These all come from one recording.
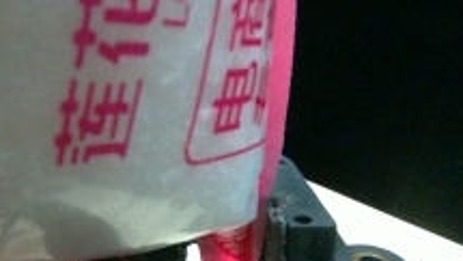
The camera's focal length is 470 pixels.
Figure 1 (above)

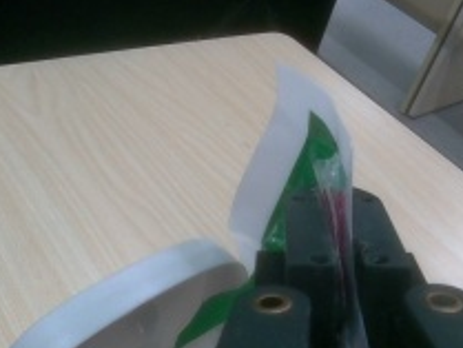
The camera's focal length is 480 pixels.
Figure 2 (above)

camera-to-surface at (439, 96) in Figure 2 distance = 1912 millimetres
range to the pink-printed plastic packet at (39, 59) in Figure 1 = 47 millimetres
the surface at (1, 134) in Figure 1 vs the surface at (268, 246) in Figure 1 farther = the surface at (268, 246) in Figure 1
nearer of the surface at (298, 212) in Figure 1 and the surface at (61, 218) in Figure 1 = the surface at (61, 218) in Figure 1
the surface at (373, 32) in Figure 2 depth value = 2442 millimetres
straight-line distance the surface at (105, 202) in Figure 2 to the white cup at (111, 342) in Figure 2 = 272 millimetres
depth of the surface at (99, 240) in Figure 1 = 64 millimetres
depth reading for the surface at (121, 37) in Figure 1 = 51 millimetres
